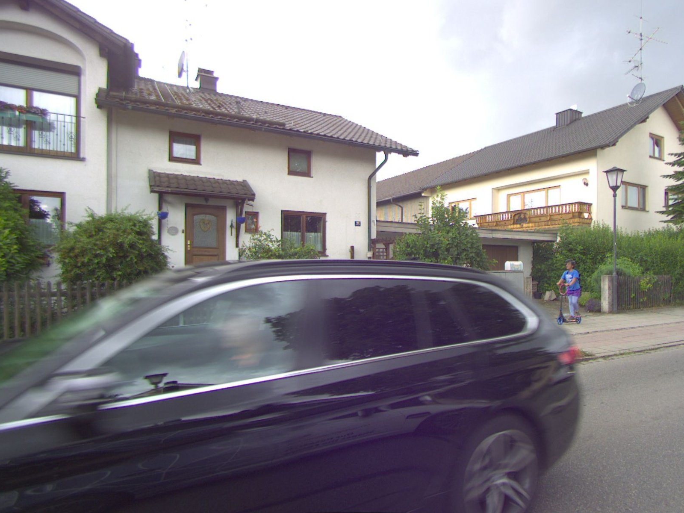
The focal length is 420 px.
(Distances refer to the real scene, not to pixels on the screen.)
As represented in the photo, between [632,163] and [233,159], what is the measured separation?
20599 millimetres

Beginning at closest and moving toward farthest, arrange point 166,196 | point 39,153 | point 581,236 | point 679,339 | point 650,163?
point 679,339, point 39,153, point 166,196, point 581,236, point 650,163

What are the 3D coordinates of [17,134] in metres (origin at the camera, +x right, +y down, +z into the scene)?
(-7.30, -2.62, 9.75)

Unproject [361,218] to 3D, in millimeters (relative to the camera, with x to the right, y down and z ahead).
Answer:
(628, -1168, 13544)

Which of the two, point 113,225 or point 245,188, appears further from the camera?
point 245,188

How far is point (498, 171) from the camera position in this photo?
24738mm

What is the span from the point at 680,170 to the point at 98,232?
23.3 meters

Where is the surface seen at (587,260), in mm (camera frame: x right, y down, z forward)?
(9927, 150, 16676)

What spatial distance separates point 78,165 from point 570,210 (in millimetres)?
19675

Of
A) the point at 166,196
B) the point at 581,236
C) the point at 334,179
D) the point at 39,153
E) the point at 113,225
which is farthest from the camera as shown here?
the point at 581,236

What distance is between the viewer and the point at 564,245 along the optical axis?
58.1ft

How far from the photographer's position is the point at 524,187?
78.3ft

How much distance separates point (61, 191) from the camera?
9.67 metres

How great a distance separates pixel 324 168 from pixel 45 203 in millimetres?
8796

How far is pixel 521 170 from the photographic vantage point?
76.3ft

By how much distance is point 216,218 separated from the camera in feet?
38.2

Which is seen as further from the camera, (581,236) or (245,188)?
(581,236)

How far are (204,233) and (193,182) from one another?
5.12 ft

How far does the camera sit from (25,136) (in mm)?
9674

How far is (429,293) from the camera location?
2.30m

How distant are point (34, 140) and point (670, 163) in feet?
95.2

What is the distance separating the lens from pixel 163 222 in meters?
10.9

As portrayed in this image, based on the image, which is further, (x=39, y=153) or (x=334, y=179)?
(x=334, y=179)
